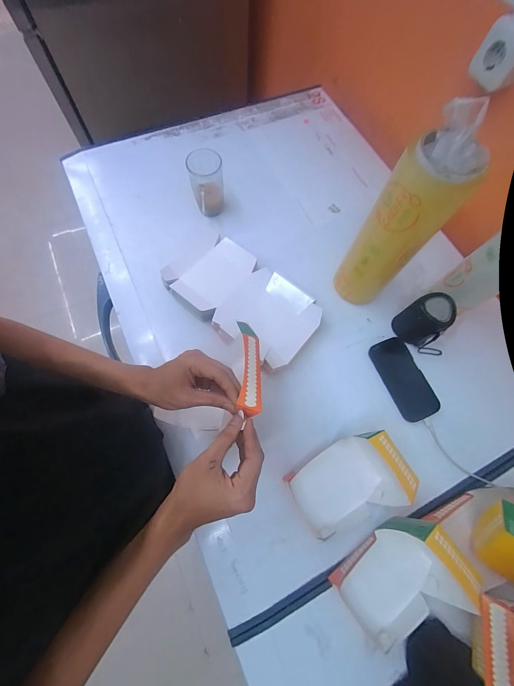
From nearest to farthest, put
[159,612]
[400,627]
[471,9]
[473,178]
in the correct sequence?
[473,178], [400,627], [471,9], [159,612]

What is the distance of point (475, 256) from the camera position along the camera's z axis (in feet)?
1.644

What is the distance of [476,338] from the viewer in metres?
0.595

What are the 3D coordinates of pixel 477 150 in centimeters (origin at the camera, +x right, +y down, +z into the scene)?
(27.6, -24.0, 34.8)

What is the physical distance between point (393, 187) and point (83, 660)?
65.6 centimetres

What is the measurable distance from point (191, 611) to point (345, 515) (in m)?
1.704

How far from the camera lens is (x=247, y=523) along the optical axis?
1.618 feet

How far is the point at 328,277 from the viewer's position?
0.655 m

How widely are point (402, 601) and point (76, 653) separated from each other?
465 mm

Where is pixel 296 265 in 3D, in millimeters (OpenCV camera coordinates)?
(97, -189, 677)

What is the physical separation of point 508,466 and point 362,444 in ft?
0.965

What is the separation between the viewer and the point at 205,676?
1256 mm

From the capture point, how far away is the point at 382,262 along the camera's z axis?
496 mm

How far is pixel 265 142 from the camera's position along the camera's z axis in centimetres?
79.8

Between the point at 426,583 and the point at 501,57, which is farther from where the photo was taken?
the point at 501,57

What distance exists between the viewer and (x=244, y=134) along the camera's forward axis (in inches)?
32.12

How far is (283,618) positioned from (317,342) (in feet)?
1.566

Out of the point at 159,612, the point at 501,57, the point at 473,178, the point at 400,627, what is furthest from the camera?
the point at 159,612

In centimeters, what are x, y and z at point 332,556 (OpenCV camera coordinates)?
(12.7, 35.6, 46.4)

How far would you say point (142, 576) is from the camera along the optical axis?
299 millimetres

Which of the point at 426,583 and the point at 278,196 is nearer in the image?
the point at 426,583

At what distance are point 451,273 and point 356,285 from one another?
7.11 inches

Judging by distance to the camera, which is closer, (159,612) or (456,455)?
(456,455)
